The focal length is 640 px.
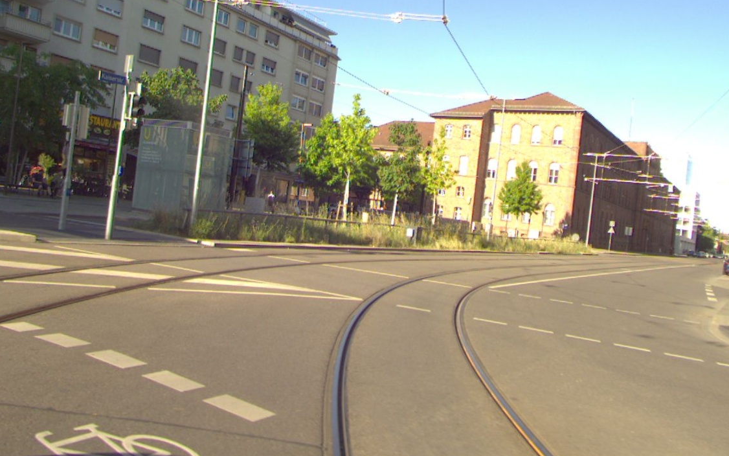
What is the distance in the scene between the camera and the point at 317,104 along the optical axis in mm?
72778

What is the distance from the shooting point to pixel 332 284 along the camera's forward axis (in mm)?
12874

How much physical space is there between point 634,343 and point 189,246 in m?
11.5

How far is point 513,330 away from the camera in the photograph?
393 inches

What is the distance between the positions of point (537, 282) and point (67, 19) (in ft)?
134

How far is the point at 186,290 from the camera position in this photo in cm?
989

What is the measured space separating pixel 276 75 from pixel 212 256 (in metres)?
53.4

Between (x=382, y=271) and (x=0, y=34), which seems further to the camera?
(x=0, y=34)

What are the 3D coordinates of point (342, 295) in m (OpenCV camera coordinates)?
(-0.41, 1.16, 11.66)

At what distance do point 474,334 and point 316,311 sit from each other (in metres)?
2.29

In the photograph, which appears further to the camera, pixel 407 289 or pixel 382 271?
pixel 382 271

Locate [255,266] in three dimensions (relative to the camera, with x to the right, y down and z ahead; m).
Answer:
(-2.51, 0.84, 14.65)

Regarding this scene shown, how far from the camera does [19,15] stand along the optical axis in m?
45.8

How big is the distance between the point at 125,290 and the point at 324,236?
48.9 feet

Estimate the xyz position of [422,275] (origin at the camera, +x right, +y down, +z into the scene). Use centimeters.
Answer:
(156, 125, 1766)

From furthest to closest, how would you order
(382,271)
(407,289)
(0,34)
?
(0,34), (382,271), (407,289)

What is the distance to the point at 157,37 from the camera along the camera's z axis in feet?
173

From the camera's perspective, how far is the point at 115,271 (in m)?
11.1

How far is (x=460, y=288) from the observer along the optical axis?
1540 cm

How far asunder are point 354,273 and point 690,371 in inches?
337

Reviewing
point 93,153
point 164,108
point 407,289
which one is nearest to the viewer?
point 407,289

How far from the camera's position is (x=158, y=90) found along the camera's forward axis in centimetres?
4004

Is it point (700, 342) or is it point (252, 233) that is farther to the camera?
point (252, 233)
